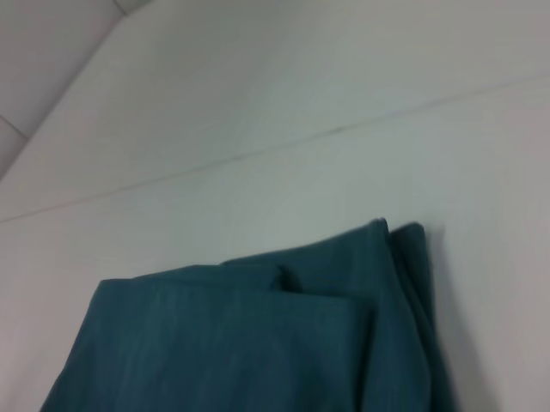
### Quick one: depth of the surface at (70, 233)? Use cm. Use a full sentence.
The surface at (70, 233) lies at roughly 62.1 centimeters from the camera.

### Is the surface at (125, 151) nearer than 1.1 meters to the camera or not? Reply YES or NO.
YES

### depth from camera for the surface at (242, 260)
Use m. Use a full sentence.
From where the picture was taken, the surface at (242, 260) is about 0.377 meters away.

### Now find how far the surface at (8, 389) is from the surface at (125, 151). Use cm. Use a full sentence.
The straight-line distance between the surface at (125, 151) and the surface at (8, 389) is 31.9 centimeters.

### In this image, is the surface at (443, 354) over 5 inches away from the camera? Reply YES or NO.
YES

